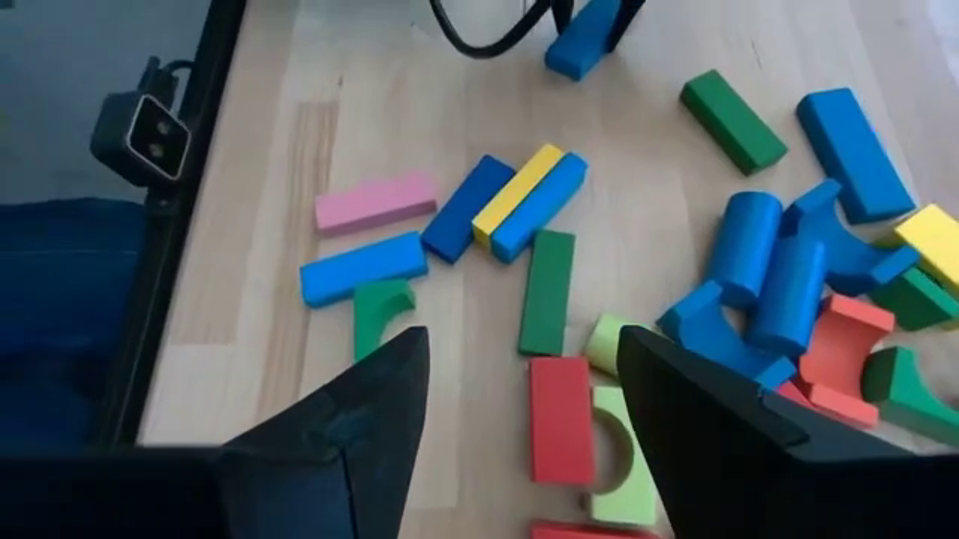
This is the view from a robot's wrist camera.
How long do you think the red block at [561, 406] is?
Options: 2.8cm | 5.8cm
Answer:
5.8cm
Tell me how wide the red block at [561, 406] is.
Options: 2.8cm | 4.8cm
Answer:
2.8cm
Depth reading at the red block at [561, 406]?
Options: 24.0cm | 14.8cm
Answer:
24.0cm
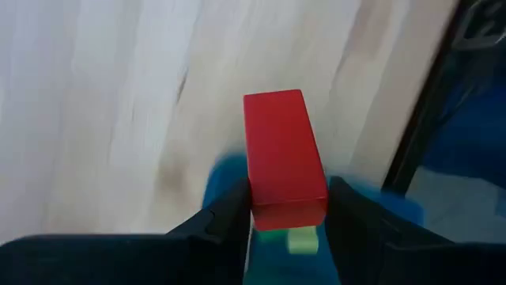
Depth reading at the red block?
Options: 10.1cm | 6.2cm | 16.6cm
Answer:
10.1cm
